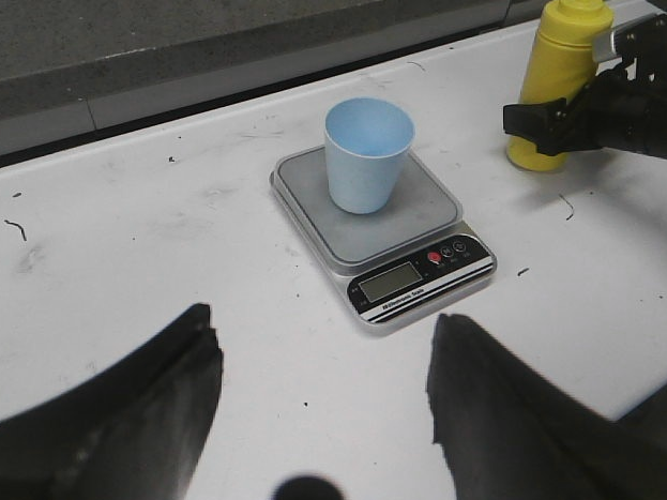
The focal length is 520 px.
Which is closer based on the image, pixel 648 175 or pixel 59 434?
pixel 59 434

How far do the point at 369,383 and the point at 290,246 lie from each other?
0.149m

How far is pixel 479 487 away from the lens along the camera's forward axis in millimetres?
95

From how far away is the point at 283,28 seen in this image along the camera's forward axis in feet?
1.857

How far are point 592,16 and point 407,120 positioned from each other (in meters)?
0.190

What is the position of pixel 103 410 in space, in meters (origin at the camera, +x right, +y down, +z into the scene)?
(-0.032, 0.022, 0.075)

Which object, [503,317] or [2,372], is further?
[503,317]

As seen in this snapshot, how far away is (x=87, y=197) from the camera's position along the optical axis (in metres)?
0.512

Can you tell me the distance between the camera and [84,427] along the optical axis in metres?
0.071

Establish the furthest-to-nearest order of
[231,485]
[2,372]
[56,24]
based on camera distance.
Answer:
[56,24] > [2,372] > [231,485]

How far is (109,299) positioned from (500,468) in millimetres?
419

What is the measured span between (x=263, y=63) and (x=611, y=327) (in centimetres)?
45.1

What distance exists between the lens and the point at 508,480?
8.4 centimetres

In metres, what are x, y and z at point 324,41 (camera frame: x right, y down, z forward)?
(-0.010, -0.246, 0.610)

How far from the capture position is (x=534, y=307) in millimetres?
471

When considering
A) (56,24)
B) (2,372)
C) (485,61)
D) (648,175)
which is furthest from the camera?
(485,61)

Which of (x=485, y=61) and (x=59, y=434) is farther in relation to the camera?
(x=485, y=61)

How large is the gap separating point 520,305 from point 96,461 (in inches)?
17.66

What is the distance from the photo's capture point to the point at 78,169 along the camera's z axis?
533mm

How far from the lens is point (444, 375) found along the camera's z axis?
0.111m

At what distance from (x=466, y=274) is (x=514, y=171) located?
17.9cm

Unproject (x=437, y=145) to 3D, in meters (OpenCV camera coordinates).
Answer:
(0.119, -0.121, 0.598)

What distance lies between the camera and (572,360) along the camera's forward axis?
44.2 cm
